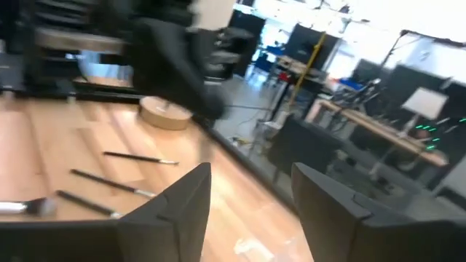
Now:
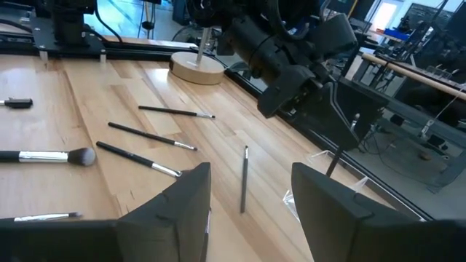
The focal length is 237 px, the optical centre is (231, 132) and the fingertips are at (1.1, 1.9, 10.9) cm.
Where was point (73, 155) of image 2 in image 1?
[32, 205]
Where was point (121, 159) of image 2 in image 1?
[81, 208]
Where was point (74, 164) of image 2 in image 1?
[30, 215]
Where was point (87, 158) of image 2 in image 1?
[46, 209]
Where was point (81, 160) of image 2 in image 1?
[38, 211]
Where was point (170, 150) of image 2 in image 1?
[130, 198]
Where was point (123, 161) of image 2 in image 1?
[83, 212]
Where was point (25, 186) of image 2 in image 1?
out of view
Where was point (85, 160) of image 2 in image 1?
[43, 211]
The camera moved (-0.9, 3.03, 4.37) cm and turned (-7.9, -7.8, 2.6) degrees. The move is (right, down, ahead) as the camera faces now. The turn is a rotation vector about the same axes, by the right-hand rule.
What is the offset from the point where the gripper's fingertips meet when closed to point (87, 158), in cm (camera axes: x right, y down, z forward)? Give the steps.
In image 1: (46, 209)
Lens distortion: small
Without the rotation = (46, 209) rotated by (7.9, 7.8, -2.6) degrees = (101, 176)
Disparity in y = 176 - 158 = 18 px
Pixels from centre = 176 - 132 = 44 px
Depth = (focal length × move down - pixels from centre × move ahead) / disparity = (237 × 3.03 - 44 × 4.37) / 18 = (718.11 - 192.28) / 18 = 525.83 / 18 = 29.2 cm
Right of the camera = (x - centre x) × depth / focal length = (87 - 231) × 29.2 / 237 = -17.7 cm
Down from the camera = (y - centre y) × depth / focal length = (158 - 132) × 29.2 / 237 = 3.2 cm
From the fingertips = (right, down, depth) - fingertips = (-17.7, 3.2, 29.2) - (1.1, 1.9, 10.9) = (-18.8, 1.3, 18.3) cm
Between the fingers? no
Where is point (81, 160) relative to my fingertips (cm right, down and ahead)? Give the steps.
In image 1: (38, 211)
Lens distortion: small
Without the rotation = (38, 211) rotated by (7.9, 7.8, -2.6) degrees = (95, 178)
Disparity in y = 178 - 160 = 18 px
Pixels from centre = 178 - 132 = 46 px
Depth = (focal length × move down - pixels from centre × move ahead) / disparity = (237 × 3.03 - 46 × 4.37) / 18 = (718.11 - 201.02) / 18 = 517.09 / 18 = 28.7 cm
Right of the camera ≈ -18.4 cm
Down from the camera ≈ 3.4 cm
From the fingertips = (right, down, depth) - fingertips = (-18.4, 3.4, 28.7) - (1.1, 1.9, 10.9) = (-19.5, 1.5, 17.8) cm
Between the fingers? no
